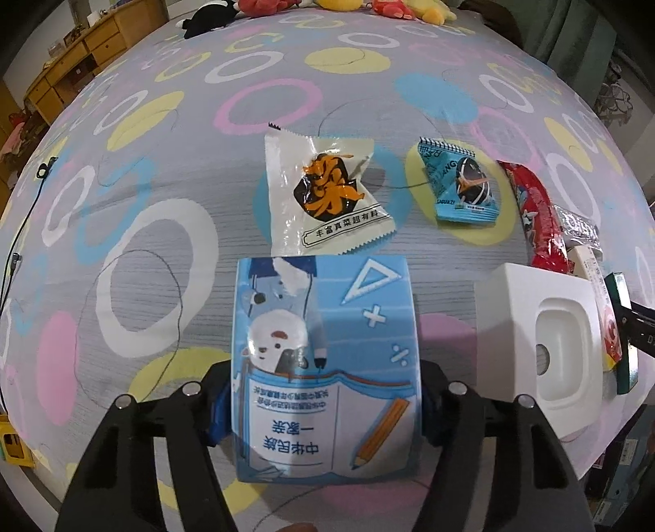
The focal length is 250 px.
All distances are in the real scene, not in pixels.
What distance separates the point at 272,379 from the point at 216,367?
0.029m

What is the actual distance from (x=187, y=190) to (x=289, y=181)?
0.087m

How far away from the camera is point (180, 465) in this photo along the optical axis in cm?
4.0

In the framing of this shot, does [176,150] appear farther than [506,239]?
Yes

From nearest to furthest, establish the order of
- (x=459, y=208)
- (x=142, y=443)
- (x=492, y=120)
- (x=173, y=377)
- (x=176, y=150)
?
(x=142, y=443), (x=173, y=377), (x=459, y=208), (x=176, y=150), (x=492, y=120)

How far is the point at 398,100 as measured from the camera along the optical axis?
0.631ft

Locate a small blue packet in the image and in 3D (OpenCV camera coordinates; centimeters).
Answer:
(460, 186), at (8.0, -5.2, 12.5)

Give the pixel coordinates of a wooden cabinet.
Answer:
(69, 61)

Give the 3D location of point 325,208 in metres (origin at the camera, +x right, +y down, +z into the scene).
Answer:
(0.000, -0.035, 0.128)

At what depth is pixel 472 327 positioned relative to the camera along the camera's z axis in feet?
0.389

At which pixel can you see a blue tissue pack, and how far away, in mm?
(325, 360), 75 mm

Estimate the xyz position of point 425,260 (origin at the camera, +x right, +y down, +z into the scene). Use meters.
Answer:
(0.056, -0.008, 0.133)

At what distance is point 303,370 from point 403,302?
0.040m

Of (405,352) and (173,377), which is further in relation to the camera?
(173,377)

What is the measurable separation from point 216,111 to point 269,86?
6.1cm

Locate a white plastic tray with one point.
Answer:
(544, 351)

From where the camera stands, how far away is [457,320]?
0.394 feet

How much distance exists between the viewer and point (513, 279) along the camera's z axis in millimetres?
99

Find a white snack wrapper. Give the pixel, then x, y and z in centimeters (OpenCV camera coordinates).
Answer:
(323, 192), at (-0.1, -4.4, 12.8)

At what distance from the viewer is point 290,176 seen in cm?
12.3

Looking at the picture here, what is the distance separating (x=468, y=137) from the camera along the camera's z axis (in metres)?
0.177

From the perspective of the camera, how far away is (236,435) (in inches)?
2.61
